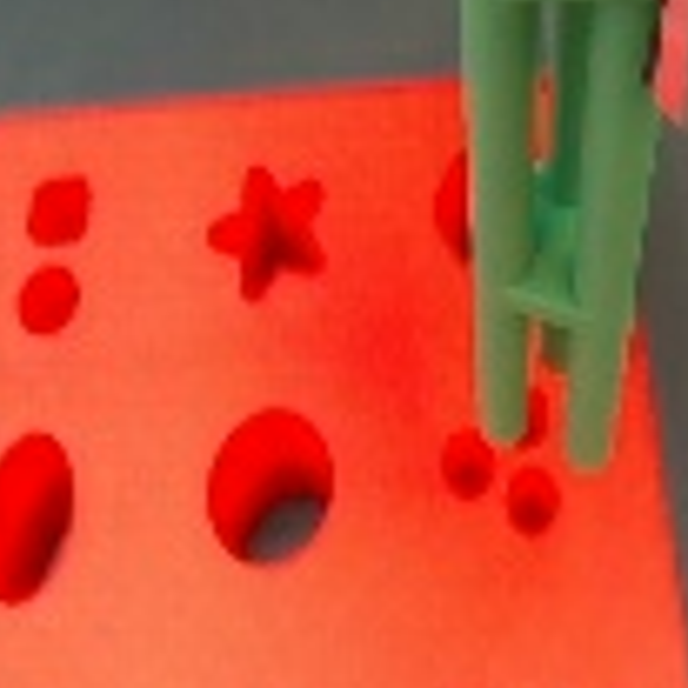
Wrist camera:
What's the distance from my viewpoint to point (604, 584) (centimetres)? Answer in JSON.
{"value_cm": 29.0}
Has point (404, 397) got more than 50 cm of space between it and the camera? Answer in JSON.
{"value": false}
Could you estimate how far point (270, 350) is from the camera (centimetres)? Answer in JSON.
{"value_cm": 32.9}
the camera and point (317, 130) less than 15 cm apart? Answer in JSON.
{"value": false}
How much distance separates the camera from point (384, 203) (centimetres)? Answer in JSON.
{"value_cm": 34.3}
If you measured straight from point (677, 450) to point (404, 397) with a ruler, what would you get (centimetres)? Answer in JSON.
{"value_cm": 10.4}
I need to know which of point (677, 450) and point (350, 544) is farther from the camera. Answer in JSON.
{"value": "point (677, 450)"}
